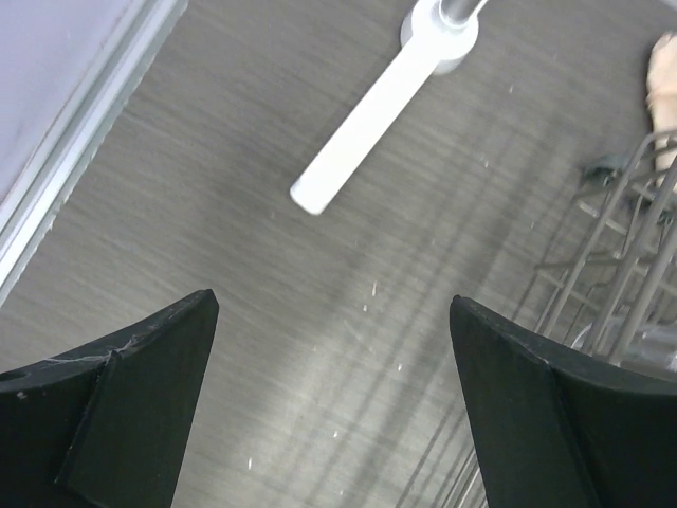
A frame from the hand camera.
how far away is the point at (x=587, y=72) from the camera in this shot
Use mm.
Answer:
368 millimeters
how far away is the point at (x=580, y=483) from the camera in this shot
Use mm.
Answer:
73 millimeters
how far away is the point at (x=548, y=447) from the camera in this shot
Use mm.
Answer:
81 millimeters
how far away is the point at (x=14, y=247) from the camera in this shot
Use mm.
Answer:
309 millimeters
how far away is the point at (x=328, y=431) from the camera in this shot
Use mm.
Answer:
324 millimeters
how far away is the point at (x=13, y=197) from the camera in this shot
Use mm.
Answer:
314 millimeters
